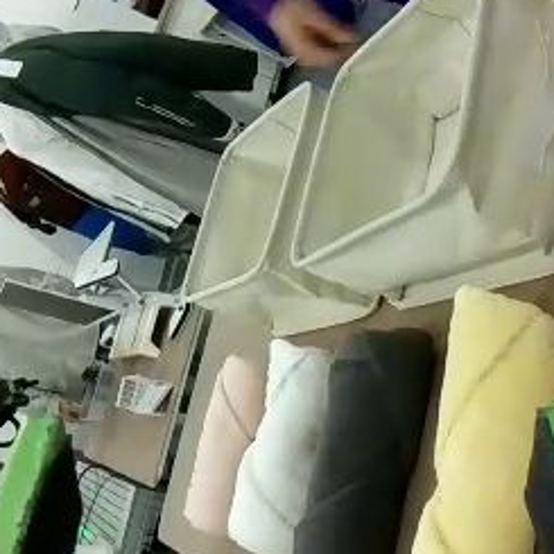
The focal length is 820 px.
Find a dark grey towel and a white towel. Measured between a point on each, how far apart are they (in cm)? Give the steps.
Dark grey towel: at (349, 530), depth ≈ 61.7 cm
White towel: at (274, 478), depth ≈ 75.1 cm
Difference across the image ≈ 6.6 cm
Depth difference = 75.1 - 61.7 = 13.4 cm
Distance = √(difference across the image² + depth difference²) = √(6.6² + 13.4²) = 14.9 cm
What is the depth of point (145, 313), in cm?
246.6
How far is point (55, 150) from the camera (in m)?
2.196
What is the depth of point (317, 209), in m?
0.781
